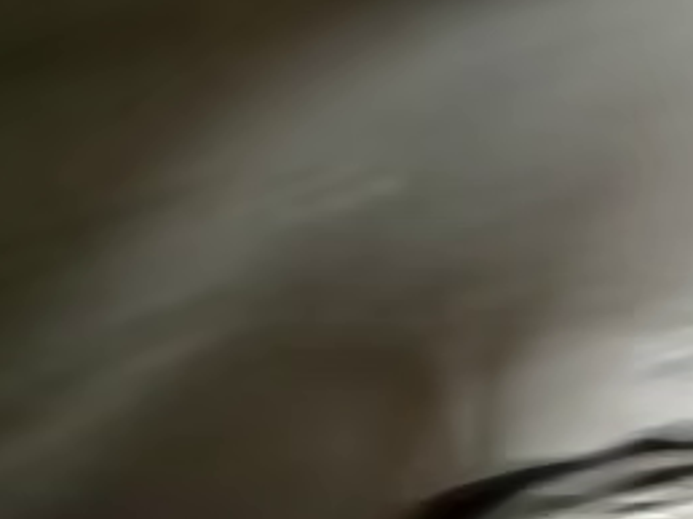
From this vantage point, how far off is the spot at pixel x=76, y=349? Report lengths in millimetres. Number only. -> 100
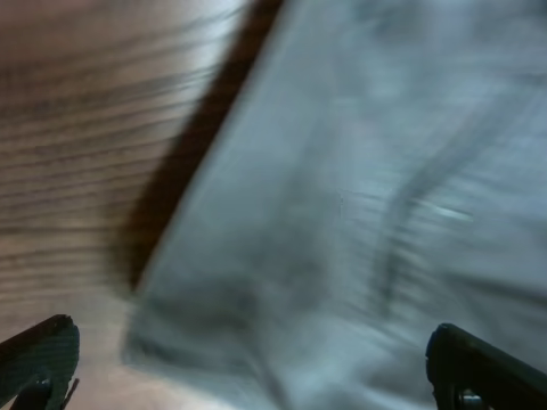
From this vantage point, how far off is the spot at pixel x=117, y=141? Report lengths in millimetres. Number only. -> 143
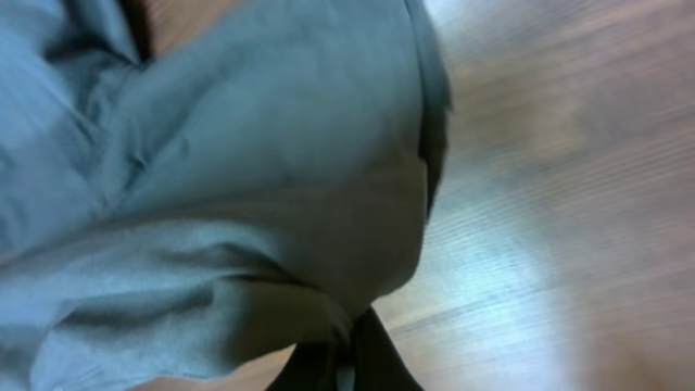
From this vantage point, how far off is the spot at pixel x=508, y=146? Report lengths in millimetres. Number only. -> 222
